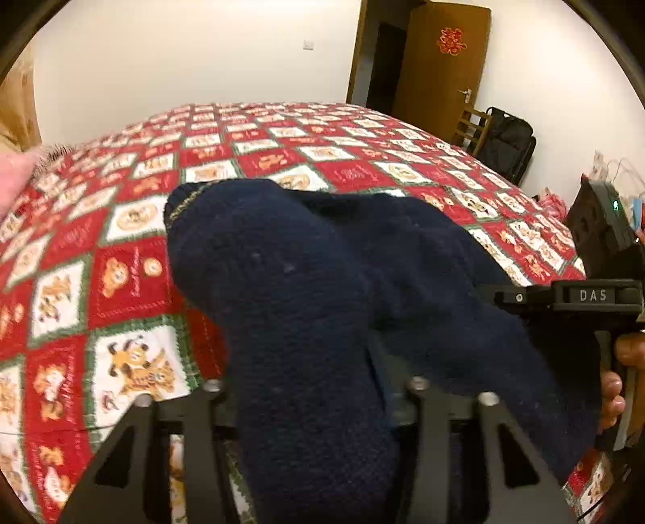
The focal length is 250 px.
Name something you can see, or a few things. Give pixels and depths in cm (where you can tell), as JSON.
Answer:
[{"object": "dark navy knitted garment", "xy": [306, 290], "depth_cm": 8.2}, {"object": "brown door", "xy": [444, 69]}, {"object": "red patchwork bedspread", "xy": [133, 258], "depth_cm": 18.2}, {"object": "black bag", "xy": [508, 141], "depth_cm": 129.9}]

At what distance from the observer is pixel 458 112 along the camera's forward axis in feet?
5.27

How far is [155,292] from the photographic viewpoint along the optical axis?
166mm

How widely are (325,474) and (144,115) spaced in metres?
2.00

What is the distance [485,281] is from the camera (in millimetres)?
166

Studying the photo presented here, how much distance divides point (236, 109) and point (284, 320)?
37.93 inches

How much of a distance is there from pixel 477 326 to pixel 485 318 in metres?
0.01

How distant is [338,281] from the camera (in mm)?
86

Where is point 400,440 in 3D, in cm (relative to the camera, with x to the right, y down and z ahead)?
(2.7, 5.3, 6.2)

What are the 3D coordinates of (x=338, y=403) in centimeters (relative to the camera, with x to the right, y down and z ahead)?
(0.7, 3.8, 6.6)

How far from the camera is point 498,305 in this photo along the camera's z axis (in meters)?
0.14

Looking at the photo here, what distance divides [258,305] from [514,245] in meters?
0.38

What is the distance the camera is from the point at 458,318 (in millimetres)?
126

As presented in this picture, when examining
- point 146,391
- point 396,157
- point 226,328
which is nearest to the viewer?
point 226,328

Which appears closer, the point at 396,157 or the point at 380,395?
the point at 380,395

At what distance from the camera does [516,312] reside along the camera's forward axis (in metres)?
0.14

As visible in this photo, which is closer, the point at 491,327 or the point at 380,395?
the point at 380,395

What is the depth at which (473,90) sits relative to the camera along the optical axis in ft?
4.54
